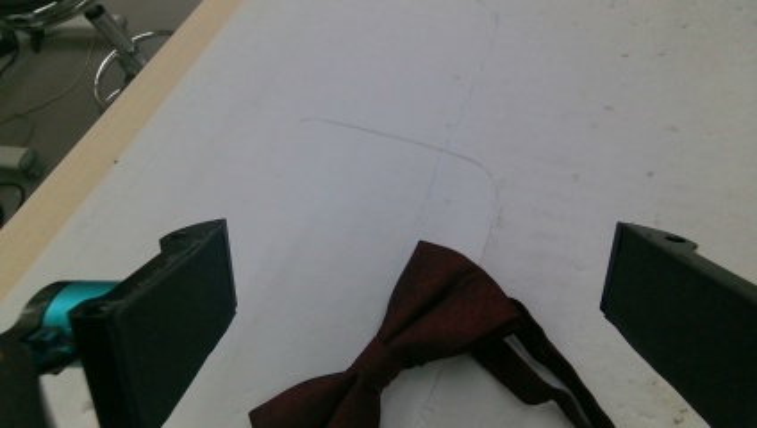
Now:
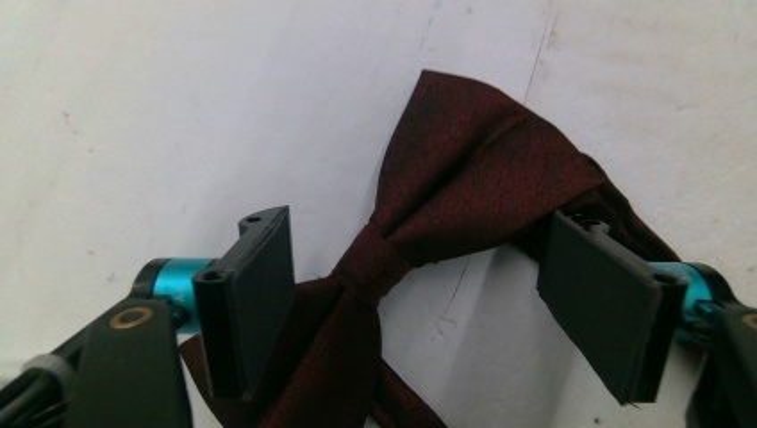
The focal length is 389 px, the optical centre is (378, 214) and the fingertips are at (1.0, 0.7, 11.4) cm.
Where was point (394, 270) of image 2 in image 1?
[390, 366]
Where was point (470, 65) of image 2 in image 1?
[447, 236]
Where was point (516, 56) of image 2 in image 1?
[476, 231]
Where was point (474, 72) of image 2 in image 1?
[449, 241]
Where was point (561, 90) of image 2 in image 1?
[504, 254]
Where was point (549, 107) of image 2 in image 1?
[496, 265]
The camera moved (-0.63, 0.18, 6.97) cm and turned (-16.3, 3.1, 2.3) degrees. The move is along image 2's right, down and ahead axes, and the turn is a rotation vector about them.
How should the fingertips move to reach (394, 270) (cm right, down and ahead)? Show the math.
Same point in image 1: (390, 366)
Lens distortion: small
Without the rotation = (390, 366) rotated by (16.3, -3.1, -2.3) degrees = (372, 248)
Disparity in x = 372 - 394 = -22 px
Pixels from centre = 372 - 378 = -6 px
Depth = (focal length * move right - pixels from centre * move ahead) / disparity = (389 * (-0.63) - (-6) * 6.97) / (-22) = (-245.07 - (-41.82)) / (-22) = -203.25 / (-22) = 9.2 cm
Right of the camera = (x - centre x) * depth / focal length = (394 - 378) * 9.2 / 389 = 0.4 cm
Down from the camera = (y - centre y) * depth / focal length = (270 - 214) * 9.2 / 389 = 1.3 cm
Offset = (right, down, depth) - fingertips = (0.4, 1.3, 9.2) - (1.0, 0.7, 11.4) = (-0.6, 0.6, -2.2) cm
Would closing now pinch that exact spot? yes
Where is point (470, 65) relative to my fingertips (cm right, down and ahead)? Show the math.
Same point in image 1: (447, 236)
Lens distortion: small
Without the rotation = (447, 236) rotated by (16.3, -3.1, -2.3) degrees = (425, 122)
Disparity in y = 122 - 65 = 57 px
Pixels from centre = 122 - 214 = -92 px
Depth = (focal length * move down - pixels from centre * move ahead) / disparity = (389 * 0.18 - (-92) * 6.97) / 57 = (70.02 - (-641.24)) / 57 = 711.26 / 57 = 12.5 cm
Right of the camera = (x - centre x) * depth / focal length = (470 - 378) * 12.5 / 389 = 3.0 cm
Down from the camera = (y - centre y) * depth / focal length = (65 - 214) * 12.5 / 389 = -4.8 cm
Offset = (right, down, depth) - fingertips = (3.0, -4.8, 12.5) - (1.0, 0.7, 11.4) = (2.0, -5.5, 1.1) cm
Would closing now pinch that exact spot? no
